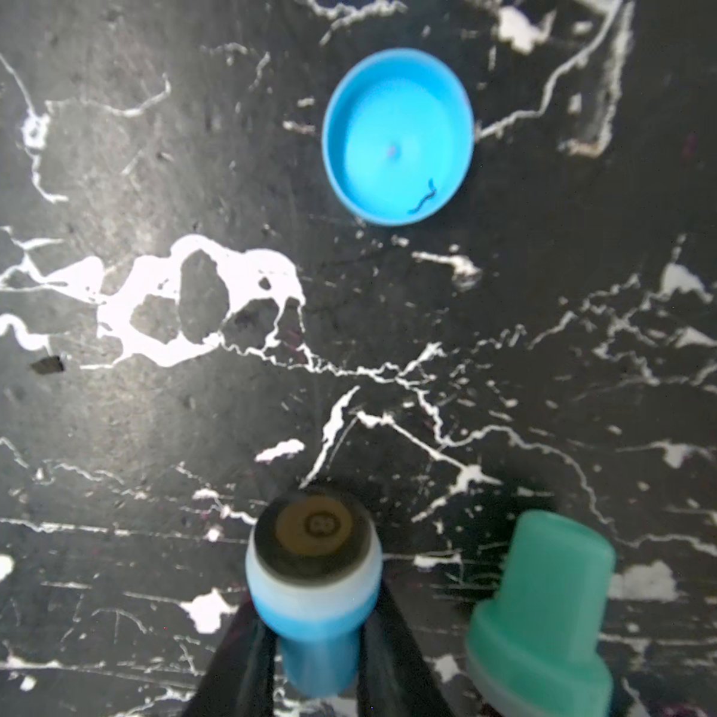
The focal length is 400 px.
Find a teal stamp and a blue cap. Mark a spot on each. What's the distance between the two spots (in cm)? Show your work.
Teal stamp: pixel (544, 609), depth ~ 7.8 cm
Blue cap: pixel (398, 137), depth ~ 7.5 cm
Gap in the image plane ~ 8.9 cm
Depth gap = 7.8 - 7.5 = 0.3 cm
Distance = sqrt(gap in the image plane**2 + depth gap**2) = sqrt(8.9**2 + 0.3**2) = 8.9 cm
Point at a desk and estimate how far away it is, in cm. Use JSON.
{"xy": [10, 435], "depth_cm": 9.0}
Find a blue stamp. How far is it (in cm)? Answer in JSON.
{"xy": [313, 577], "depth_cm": 7.0}
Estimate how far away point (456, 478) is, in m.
0.091
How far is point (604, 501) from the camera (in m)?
0.092
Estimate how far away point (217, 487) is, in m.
0.092
